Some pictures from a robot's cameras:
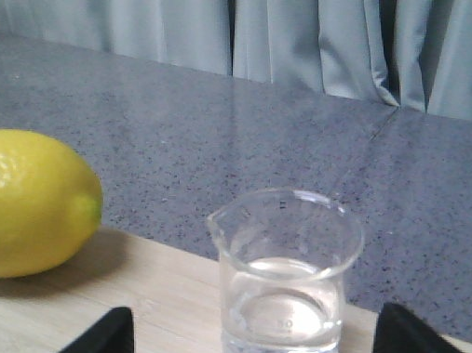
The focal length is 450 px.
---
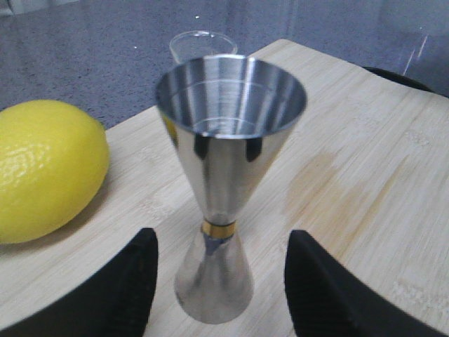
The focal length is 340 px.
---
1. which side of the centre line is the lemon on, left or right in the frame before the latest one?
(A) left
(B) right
(A) left
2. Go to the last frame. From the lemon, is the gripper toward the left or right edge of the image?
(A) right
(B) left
(A) right
